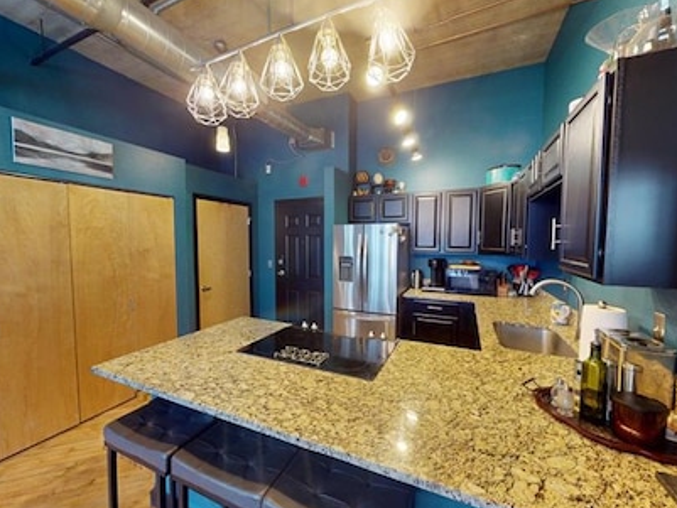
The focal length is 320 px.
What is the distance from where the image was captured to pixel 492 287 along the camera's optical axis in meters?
3.55

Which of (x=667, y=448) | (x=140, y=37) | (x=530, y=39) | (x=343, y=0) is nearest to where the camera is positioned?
(x=667, y=448)

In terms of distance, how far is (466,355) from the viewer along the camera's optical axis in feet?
5.26

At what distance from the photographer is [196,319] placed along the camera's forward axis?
3811 millimetres

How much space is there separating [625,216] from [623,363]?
0.47m

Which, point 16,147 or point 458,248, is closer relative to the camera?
point 16,147

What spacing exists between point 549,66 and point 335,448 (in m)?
4.00

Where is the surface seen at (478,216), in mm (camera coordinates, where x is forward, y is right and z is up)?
(3474, 1502, 389)

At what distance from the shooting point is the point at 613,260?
1.06 metres

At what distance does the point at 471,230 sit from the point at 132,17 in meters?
3.38

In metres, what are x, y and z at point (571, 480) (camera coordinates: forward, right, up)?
(0.78, 0.56, -0.55)

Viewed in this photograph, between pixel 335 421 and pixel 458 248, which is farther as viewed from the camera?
pixel 458 248

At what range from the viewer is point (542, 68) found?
349 centimetres

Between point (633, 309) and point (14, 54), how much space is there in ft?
15.8

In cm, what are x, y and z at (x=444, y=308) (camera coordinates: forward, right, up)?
(321, 106, -55)

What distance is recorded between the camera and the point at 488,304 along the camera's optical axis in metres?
2.92

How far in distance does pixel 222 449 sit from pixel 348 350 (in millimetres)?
734

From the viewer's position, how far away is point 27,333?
89.2 inches

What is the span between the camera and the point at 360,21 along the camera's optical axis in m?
2.66

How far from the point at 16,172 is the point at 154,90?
7.45 ft

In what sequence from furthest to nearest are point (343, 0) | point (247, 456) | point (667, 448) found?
point (343, 0) → point (247, 456) → point (667, 448)

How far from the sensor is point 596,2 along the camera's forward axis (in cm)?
211

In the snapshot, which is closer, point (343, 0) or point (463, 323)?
point (343, 0)
